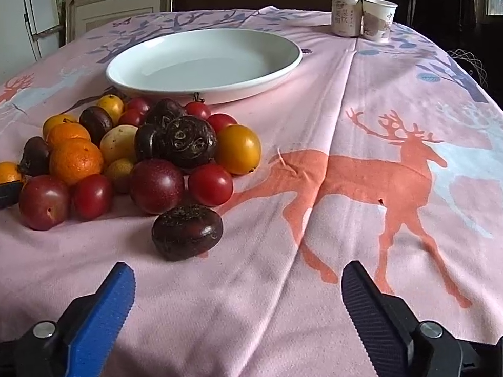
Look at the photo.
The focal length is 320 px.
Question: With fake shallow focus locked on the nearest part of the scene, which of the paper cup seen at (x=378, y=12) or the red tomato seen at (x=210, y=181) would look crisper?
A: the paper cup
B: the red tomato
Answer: B: the red tomato

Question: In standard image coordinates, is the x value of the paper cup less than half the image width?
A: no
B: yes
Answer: A: no

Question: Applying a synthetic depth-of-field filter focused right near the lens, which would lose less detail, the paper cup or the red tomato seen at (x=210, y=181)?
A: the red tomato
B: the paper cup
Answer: A: the red tomato

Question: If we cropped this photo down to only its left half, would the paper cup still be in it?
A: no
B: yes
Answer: A: no

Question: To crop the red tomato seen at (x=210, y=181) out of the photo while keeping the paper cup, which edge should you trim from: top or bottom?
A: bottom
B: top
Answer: A: bottom

